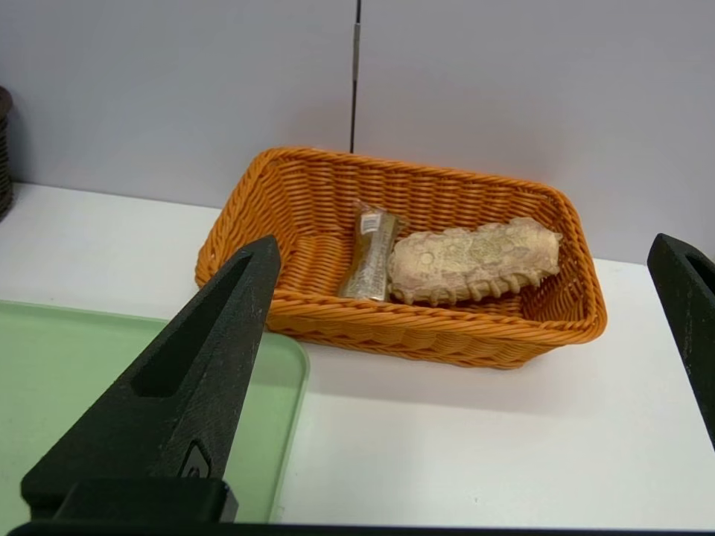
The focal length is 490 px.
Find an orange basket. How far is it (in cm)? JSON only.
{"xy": [567, 327], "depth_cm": 33.5}
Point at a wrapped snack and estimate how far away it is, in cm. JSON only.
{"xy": [370, 252], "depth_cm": 41.4}
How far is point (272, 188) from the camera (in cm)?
44.0
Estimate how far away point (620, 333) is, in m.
0.470
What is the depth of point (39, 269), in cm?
42.4
